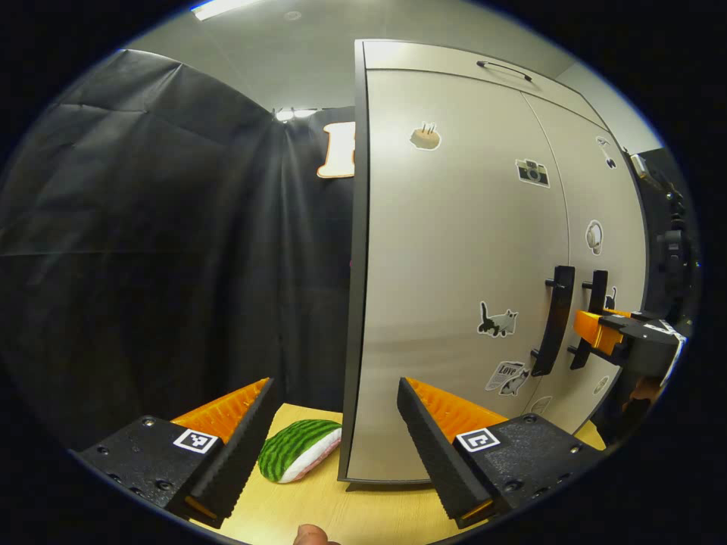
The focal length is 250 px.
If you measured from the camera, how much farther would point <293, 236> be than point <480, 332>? Roughly 710 millimetres.
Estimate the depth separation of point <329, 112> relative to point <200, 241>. Roughly 366 millimetres.
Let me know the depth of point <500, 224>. Roughly 237 millimetres.
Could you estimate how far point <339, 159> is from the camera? Roughly 961 millimetres.
